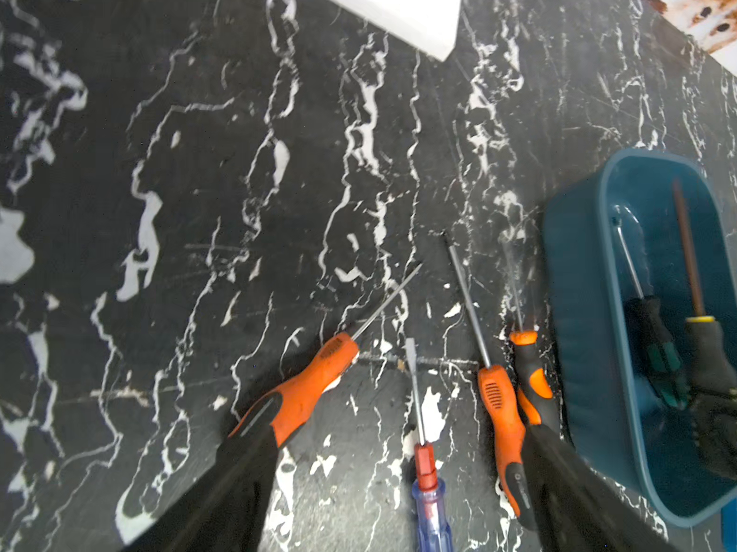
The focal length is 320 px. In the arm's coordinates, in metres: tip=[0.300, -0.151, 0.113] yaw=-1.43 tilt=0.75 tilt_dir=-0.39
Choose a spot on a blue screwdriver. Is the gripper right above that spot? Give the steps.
Blue screwdriver: at (432, 506)
Going straight down, the gripper lands at: (332, 386)
Offset right in the image: about 0.061 m
Offset up in the image: about -0.068 m
Image right, in the arm's axes = (cos(yaw), sin(yaw)) = (cos(-1.43), sin(-1.43)) = (0.140, -0.990)
Image up, in the arm's axes = (-sin(yaw), cos(yaw)) = (0.990, 0.140)
Move = offset right * image right + offset up * image up = 0.061 * (0.140, -0.990) + (-0.068) * (0.990, 0.140) = (-0.059, -0.070) m
New position = tip + move = (0.300, -0.151) + (-0.059, -0.070) = (0.241, -0.221) m
Distance to move = sqrt((-0.059)^2 + (-0.070)^2) = 0.092 m
Lined up (within 0.02 m)? 0.092 >= 0.02, so no
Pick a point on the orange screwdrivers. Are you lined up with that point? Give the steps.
Orange screwdrivers: at (302, 393)
Going straight down, the gripper lands at: (332, 386)
Offset right in the image: about -0.017 m
Offset up in the image: about -0.002 m
Image right, in the arm's axes = (cos(yaw), sin(yaw)) = (cos(-1.43), sin(-1.43)) = (0.140, -0.990)
Image up, in the arm's axes = (-sin(yaw), cos(yaw)) = (0.990, 0.140)
Move = offset right * image right + offset up * image up = -0.017 * (0.140, -0.990) + (-0.002) * (0.990, 0.140) = (-0.004, 0.017) m
New position = tip + move = (0.300, -0.151) + (-0.004, 0.017) = (0.296, -0.134) m
Distance to move = sqrt((-0.004)^2 + 0.017^2) = 0.017 m
Lined up (within 0.02 m)? 0.017 < 0.02, so yes
